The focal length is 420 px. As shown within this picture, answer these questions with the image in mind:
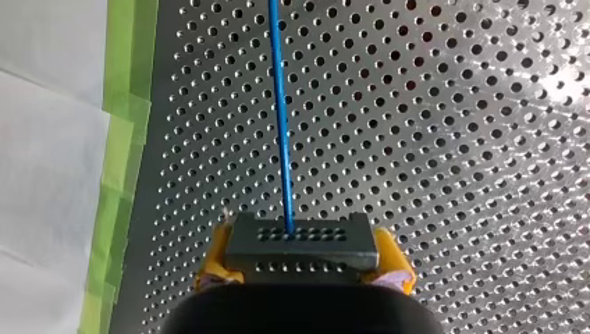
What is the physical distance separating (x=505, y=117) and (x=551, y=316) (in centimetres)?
20.0

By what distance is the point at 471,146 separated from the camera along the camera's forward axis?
362 millimetres

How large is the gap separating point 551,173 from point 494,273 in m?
0.106

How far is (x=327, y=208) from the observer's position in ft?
1.341

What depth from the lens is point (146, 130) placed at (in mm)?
423

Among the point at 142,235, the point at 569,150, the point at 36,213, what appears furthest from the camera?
the point at 36,213

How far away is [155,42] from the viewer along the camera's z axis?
39.0cm

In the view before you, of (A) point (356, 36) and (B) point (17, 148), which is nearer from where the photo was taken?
(A) point (356, 36)

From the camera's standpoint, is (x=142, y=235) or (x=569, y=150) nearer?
(x=569, y=150)

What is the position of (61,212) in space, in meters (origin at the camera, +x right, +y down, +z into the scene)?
(-0.272, 0.039, 0.487)

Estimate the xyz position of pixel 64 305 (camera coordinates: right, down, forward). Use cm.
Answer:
(-29.4, 16.1, 53.4)

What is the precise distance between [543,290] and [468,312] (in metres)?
0.071

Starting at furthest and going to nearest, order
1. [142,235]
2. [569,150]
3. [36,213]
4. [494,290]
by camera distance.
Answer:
[36,213] > [142,235] > [494,290] > [569,150]

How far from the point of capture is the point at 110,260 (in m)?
0.490

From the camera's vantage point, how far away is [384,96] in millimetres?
363

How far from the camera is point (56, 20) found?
1.332ft

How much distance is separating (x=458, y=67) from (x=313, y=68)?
12.0 centimetres

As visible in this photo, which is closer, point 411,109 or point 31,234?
point 411,109

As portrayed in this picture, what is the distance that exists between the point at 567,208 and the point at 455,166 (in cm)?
9.9

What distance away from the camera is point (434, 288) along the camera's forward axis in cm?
41.4

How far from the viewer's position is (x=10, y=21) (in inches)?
16.48

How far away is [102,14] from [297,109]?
203 mm

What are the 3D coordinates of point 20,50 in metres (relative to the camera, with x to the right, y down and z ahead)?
(-0.282, -0.130, 0.427)
